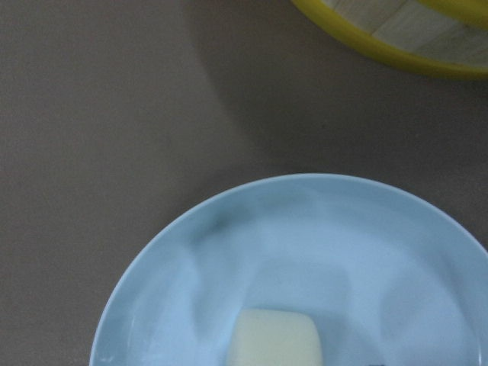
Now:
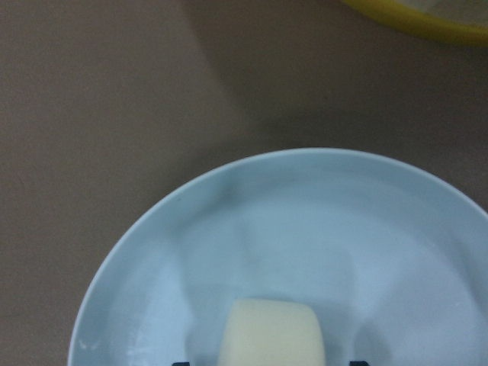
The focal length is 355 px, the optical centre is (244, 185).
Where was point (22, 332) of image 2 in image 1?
[44, 339]
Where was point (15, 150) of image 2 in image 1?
[40, 173]
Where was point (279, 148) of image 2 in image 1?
[281, 171]
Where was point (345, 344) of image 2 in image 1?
[342, 350]
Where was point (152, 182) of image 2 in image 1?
[165, 202]
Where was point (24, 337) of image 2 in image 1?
[45, 344]
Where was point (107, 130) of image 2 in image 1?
[124, 154]
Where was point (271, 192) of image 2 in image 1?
[274, 211]
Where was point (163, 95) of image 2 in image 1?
[176, 123]
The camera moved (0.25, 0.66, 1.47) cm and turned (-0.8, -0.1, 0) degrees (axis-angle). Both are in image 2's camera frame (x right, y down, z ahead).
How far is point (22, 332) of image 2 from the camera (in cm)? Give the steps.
Same point in image 1: (44, 339)
Lens distortion: small
Corrected for the turn = (44, 339) rotated by (0.8, 0.1, 0) degrees = (46, 333)
Shift in x = 46 - 22 = 24 px
Pixels from centre = 46 - 244 = -198 px
Depth = (focal length * move right - pixels from centre * move ahead) / shift = (355 * 0.25 - (-198) * 1.47) / 24 = (88.75 - (-291.06)) / 24 = 379.81 / 24 = 15.8 cm
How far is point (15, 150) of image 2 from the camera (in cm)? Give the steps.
Same point in image 1: (40, 173)
Lens distortion: small
Corrected for the turn = (40, 173) rotated by (0.8, 0.1, 0) degrees = (41, 168)
Shift in x = 41 - 15 = 26 px
Pixels from centre = 41 - 244 = -203 px
Depth = (focal length * move right - pixels from centre * move ahead) / shift = (355 * 0.25 - (-203) * 1.47) / 26 = (88.75 - (-298.41)) / 26 = 387.16 / 26 = 14.9 cm
